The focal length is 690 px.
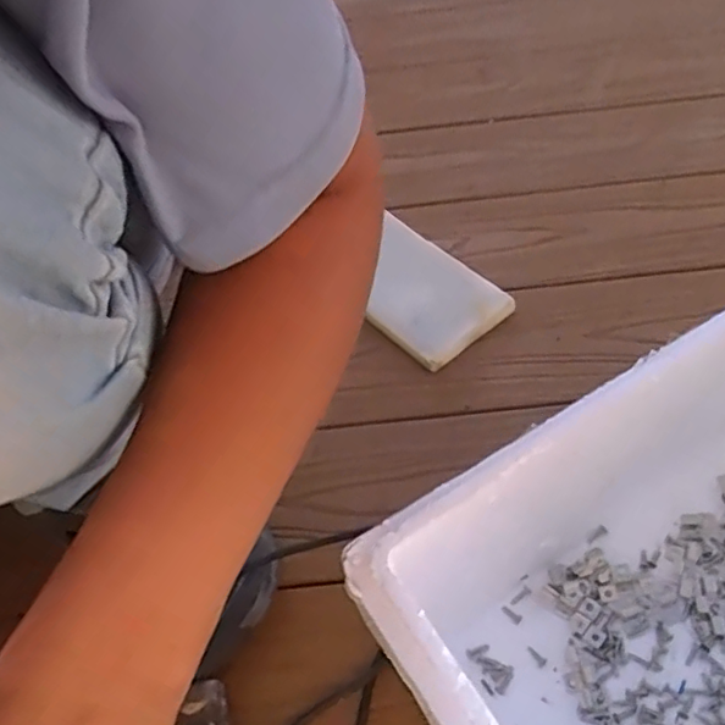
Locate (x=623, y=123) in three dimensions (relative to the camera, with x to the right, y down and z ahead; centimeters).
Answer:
(29.8, -26.3, 78.2)

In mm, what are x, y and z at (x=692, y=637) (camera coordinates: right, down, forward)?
(216, 179, 400)

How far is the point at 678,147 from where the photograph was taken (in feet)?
2.469

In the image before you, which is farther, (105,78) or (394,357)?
(394,357)

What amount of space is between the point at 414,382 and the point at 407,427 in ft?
0.154

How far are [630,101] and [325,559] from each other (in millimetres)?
638

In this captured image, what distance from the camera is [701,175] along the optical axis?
71.8 centimetres

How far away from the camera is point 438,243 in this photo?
70.4 cm

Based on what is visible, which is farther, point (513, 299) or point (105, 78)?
point (513, 299)

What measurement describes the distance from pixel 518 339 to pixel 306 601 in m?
0.294

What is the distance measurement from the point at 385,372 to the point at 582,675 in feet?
1.034

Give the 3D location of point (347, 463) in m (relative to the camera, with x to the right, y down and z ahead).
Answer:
(-0.009, 0.085, 0.569)

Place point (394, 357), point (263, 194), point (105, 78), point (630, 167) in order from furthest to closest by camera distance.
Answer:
point (630, 167), point (394, 357), point (263, 194), point (105, 78)

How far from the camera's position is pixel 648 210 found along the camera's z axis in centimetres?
69.9

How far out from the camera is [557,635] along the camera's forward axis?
1.373ft

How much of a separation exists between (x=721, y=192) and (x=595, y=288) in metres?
0.194

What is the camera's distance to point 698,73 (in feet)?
2.699

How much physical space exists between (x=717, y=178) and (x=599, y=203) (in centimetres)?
13.2

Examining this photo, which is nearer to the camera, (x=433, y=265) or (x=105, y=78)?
(x=105, y=78)

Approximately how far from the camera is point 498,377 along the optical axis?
593 millimetres

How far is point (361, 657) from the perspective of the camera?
0.450 meters

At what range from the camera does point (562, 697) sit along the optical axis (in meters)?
0.395

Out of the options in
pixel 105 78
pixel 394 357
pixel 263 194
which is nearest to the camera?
pixel 105 78
